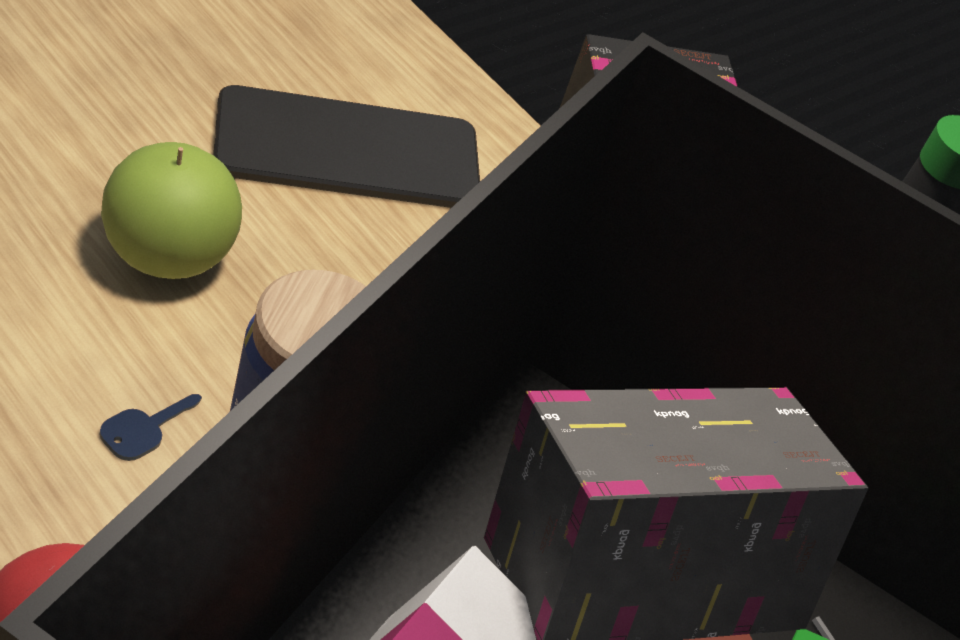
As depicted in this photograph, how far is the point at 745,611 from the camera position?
61.5 cm

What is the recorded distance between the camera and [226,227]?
798 mm

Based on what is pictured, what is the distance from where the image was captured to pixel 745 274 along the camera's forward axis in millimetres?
733

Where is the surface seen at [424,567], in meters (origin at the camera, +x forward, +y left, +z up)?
(0.739, 0.026, -0.118)

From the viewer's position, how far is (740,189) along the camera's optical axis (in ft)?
2.32

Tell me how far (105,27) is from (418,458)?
0.37m

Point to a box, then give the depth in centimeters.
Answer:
[670, 512], 56.7 centimeters

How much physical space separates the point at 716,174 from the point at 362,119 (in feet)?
0.97

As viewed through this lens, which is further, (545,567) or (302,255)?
(302,255)

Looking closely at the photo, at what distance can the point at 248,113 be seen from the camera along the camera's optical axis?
918mm

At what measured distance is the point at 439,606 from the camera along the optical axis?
574mm

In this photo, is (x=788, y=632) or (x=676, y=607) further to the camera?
(x=788, y=632)

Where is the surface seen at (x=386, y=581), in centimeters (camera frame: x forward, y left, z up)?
(72.8, 4.4, -12.3)

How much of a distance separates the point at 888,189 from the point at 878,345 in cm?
8.3

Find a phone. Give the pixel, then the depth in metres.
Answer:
[345, 146], 0.919 metres

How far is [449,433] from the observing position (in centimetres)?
78.6

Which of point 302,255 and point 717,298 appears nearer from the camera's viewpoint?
point 717,298

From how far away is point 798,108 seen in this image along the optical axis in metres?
2.37

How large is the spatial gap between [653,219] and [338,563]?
0.22 metres
